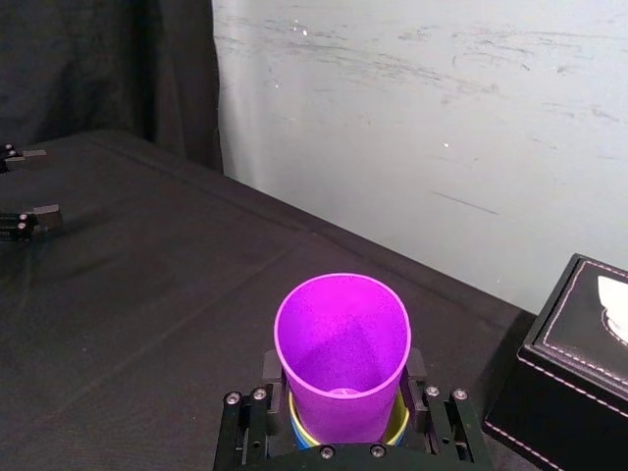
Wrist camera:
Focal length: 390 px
Question: Distance of the purple cup from camera < 100 millimetres? Return a boolean.
Answer: False

Question: Could you figure out which of the spot at 303,370 and the spot at 450,279 is farther away?
Answer: The spot at 450,279

